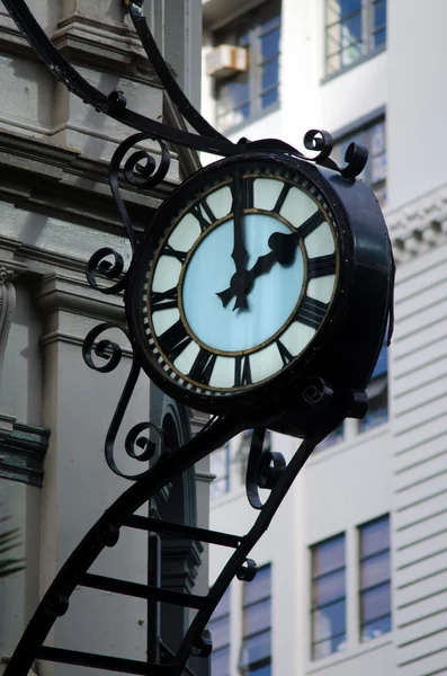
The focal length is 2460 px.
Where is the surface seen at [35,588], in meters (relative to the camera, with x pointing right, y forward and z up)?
(-1.08, 14.21, -1.45)

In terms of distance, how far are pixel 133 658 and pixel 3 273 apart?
7.90 ft

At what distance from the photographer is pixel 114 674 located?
46.3ft

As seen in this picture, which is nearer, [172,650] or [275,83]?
[172,650]

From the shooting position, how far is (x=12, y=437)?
14.4 meters

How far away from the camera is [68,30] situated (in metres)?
15.6

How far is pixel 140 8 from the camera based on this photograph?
14.1m

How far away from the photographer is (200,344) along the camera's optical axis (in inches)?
485

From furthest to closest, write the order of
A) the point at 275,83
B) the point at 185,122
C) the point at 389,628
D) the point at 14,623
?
the point at 275,83 → the point at 389,628 → the point at 185,122 → the point at 14,623

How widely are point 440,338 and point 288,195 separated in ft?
94.2

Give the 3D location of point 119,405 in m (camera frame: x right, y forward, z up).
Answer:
(-0.54, 12.88, -0.35)

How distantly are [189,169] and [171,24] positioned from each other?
1.21 m

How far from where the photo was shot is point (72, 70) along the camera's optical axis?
43.2 feet

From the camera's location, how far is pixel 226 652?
43.8 meters

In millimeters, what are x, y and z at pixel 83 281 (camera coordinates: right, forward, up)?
(-847, 14953, 345)

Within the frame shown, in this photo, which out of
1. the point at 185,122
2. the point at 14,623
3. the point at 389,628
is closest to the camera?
the point at 14,623

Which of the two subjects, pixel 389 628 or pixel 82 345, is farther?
pixel 389 628

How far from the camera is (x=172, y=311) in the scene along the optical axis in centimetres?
1252

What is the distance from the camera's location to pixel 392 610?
40.5 meters

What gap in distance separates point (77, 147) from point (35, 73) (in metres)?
0.60

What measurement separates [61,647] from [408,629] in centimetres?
2610

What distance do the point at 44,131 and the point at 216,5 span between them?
34.3 metres

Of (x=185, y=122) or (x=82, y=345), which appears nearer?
(x=82, y=345)
